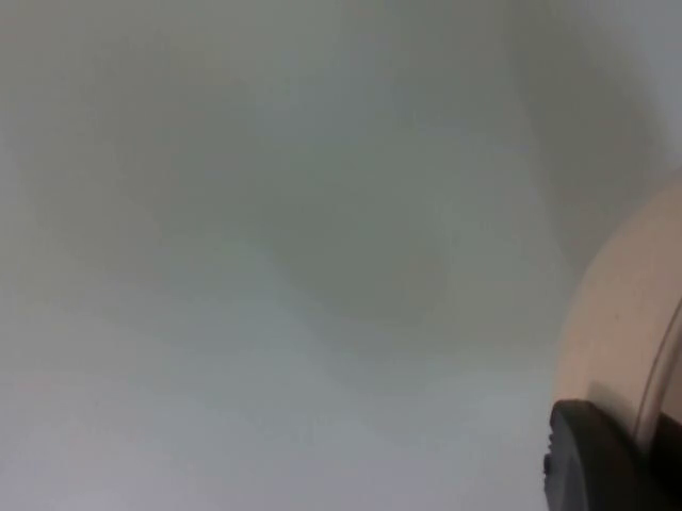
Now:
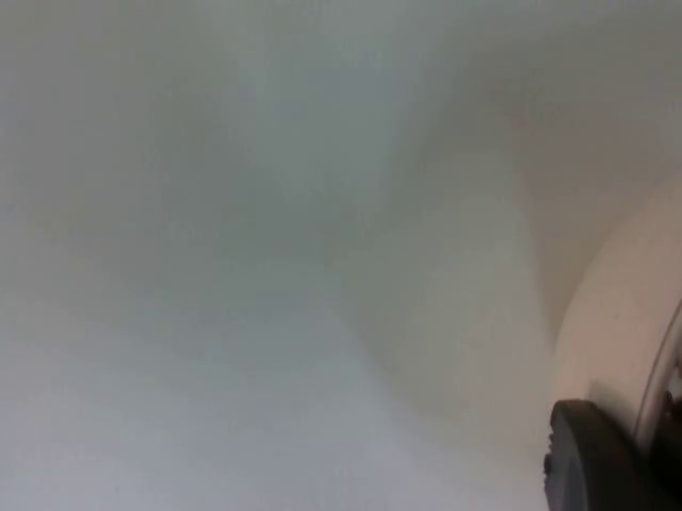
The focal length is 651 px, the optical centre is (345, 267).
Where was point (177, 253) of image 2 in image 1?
[139, 221]
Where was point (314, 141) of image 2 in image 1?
[238, 137]
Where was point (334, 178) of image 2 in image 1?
[254, 164]
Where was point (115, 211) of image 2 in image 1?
[94, 190]
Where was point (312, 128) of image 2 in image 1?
[236, 128]
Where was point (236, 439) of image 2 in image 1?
[186, 362]
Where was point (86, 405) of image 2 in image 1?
[74, 335]
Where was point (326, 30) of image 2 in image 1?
[244, 58]
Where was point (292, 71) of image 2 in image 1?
[220, 88]
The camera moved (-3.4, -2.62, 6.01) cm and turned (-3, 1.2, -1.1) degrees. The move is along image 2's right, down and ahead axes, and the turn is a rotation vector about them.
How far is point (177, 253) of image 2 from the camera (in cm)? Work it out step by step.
Same point in image 1: (139, 221)
Lens distortion: small
With the camera's turn undone = (139, 221) rotated by (3, -1.2, 1.1) degrees = (124, 182)
Shift in y = 182 - 253 = -71 px
Pixels from centre = 182 - 267 = -85 px
Depth = (focal length * move down - pixels from centre * move ahead) / shift = (651 * (-2.62) - (-85) * 6.01) / (-71) = (-1705.62 - (-510.85)) / (-71) = -1194.77 / (-71) = 16.8 cm
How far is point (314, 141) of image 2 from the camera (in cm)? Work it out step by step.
Same point in image 1: (238, 137)
Lens distortion: small
With the camera's turn undone = (238, 137) rotated by (3, -1.2, 1.1) degrees = (225, 98)
Shift in x = 225 - 314 = -89 px
Pixels from centre = 225 - 345 = -120 px
Depth = (focal length * move right - pixels from centre * move ahead) / shift = (651 * (-3.4) - (-120) * 6.01) / (-89) = (-2213.4 - (-721.2)) / (-89) = -1492.2 / (-89) = 16.8 cm
